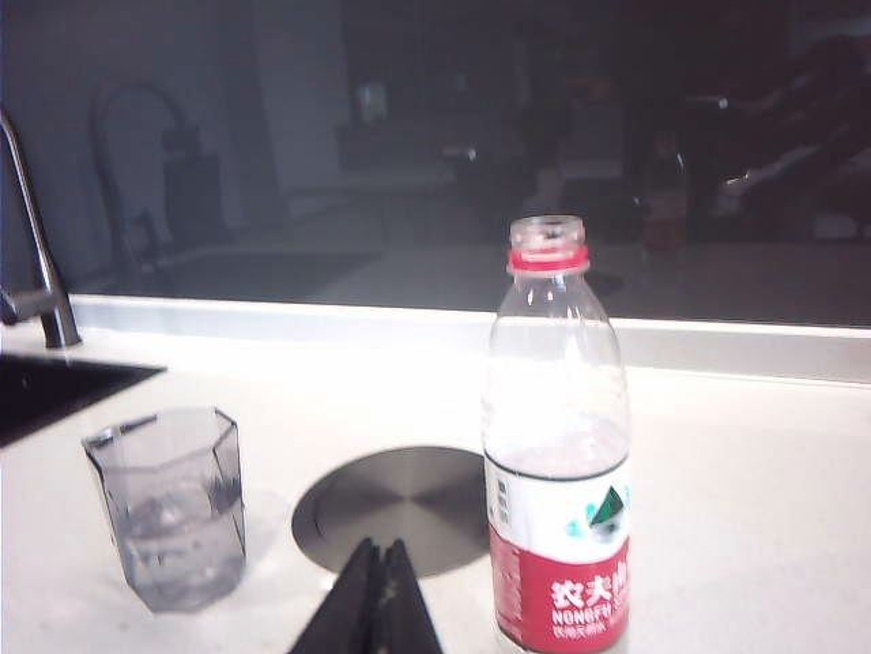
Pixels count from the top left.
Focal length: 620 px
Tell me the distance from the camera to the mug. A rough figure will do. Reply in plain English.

From the lens, the mug is about 34 centimetres away.

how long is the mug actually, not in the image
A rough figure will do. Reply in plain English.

The longest visible dimension of the mug is 12 centimetres.

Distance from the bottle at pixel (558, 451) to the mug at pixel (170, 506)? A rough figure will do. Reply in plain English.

Between the mug and the bottle, the distance is 22 centimetres.

